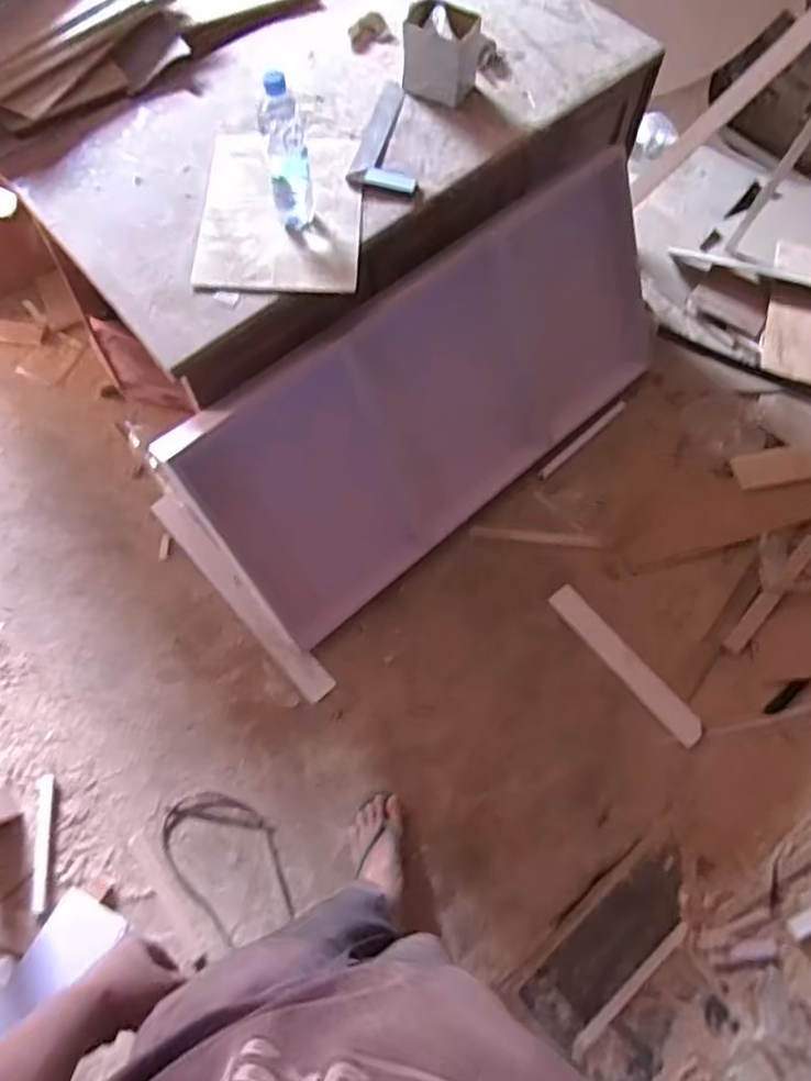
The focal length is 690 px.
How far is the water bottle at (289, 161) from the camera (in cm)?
108.2
